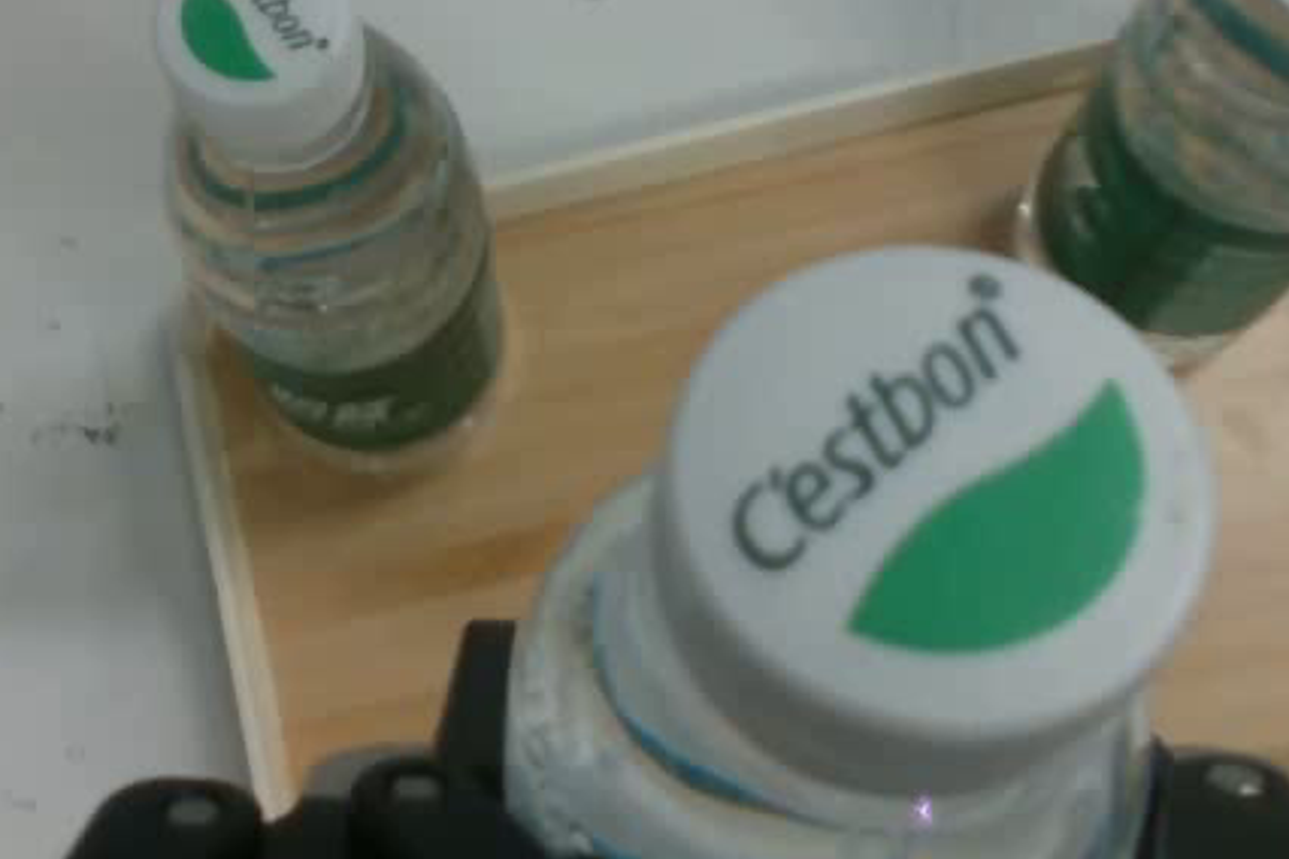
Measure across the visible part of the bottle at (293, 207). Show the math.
Real span ≈ 5.5 cm
Endpoints: (180, 239), (466, 161)
Span in the image = √((466 - 180)² + (239 - 161)²) = 296 px
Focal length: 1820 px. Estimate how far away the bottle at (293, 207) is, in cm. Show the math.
Depth = focal length · real span / span in the image = 1820 · 5.5 / 296 = 33.8 cm
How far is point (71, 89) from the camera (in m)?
0.50
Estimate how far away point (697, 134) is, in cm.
46.2
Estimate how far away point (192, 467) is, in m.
0.46
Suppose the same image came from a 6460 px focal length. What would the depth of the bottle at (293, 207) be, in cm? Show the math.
Depth = focal length · real span / span in the image = 6460 · 5.5 / 296 = 120.0 cm
